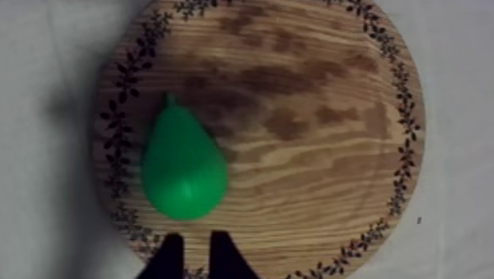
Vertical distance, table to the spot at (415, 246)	0.0 cm
